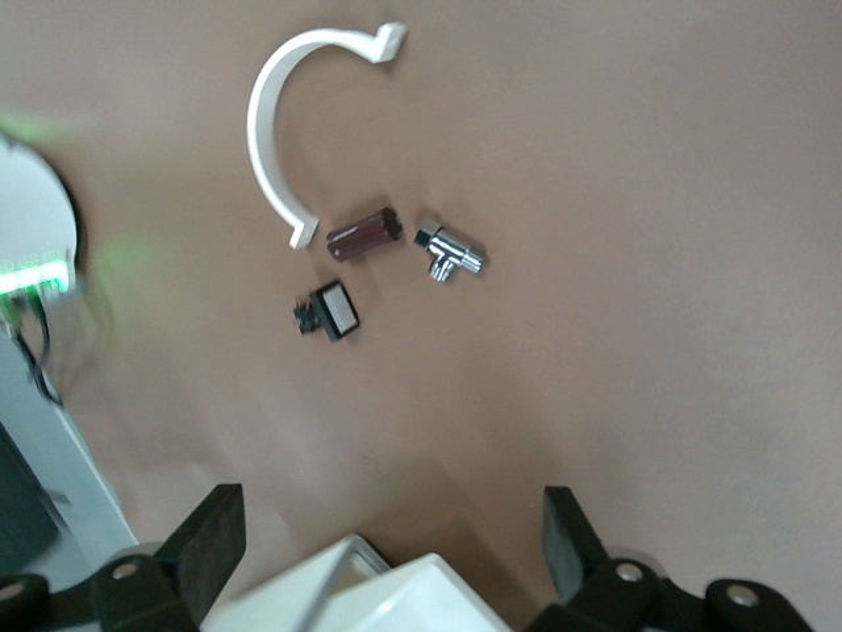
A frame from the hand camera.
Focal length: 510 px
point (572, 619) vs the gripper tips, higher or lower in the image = Lower
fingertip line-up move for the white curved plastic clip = Left by 24 millimetres and up by 240 millimetres
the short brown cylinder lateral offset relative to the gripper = Left by 25 millimetres
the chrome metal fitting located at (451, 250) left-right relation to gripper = Right
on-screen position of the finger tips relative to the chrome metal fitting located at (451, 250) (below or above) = Below
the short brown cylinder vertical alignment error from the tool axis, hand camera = Up by 114 millimetres
